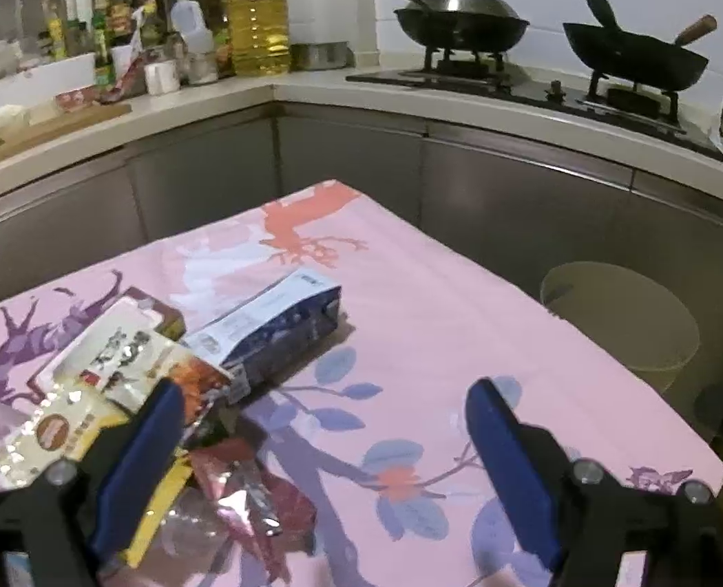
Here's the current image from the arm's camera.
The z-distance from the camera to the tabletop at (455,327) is 364 mm.
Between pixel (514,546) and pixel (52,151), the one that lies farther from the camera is pixel (52,151).
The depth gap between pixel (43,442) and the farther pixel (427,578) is 28 mm.
